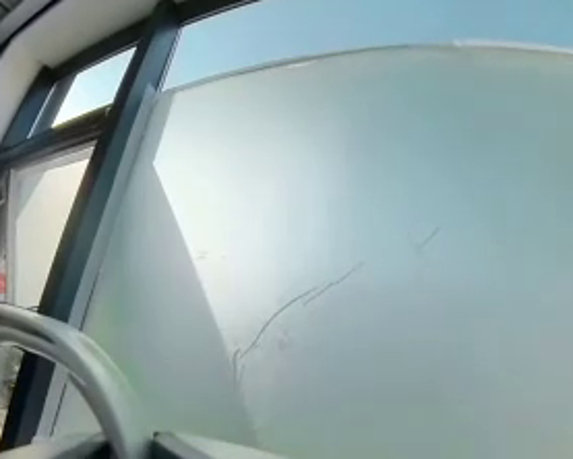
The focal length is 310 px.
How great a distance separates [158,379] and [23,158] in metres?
1.227

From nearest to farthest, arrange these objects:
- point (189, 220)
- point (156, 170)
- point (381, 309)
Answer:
point (381, 309) → point (189, 220) → point (156, 170)

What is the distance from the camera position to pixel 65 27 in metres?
1.235

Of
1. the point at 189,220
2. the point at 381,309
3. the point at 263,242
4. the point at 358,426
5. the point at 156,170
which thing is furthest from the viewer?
the point at 156,170

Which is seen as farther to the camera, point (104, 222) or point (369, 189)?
point (104, 222)

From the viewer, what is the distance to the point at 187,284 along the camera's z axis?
0.701 m

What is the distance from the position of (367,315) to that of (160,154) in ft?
2.394

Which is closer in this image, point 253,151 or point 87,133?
point 253,151

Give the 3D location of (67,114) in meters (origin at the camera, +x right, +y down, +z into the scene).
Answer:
(-1.000, -0.624, 1.263)

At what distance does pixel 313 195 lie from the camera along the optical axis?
29.14 inches

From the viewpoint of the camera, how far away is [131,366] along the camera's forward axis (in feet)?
2.045

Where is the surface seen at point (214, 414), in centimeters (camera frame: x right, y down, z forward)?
(-11.9, 36.7, 55.3)

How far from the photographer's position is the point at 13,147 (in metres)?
1.117

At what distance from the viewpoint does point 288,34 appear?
104.0 cm

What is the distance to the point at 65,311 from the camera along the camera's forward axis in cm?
64.7

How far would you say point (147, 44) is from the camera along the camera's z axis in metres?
1.071

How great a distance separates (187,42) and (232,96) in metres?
0.495

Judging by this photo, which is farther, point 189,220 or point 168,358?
point 189,220

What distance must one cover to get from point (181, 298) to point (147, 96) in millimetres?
773

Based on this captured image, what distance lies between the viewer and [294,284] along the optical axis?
656mm

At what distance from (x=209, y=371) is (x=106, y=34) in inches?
65.86

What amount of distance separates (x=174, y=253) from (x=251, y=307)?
0.815 ft

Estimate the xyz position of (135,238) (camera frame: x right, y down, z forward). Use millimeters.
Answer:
(-405, 16, 796)
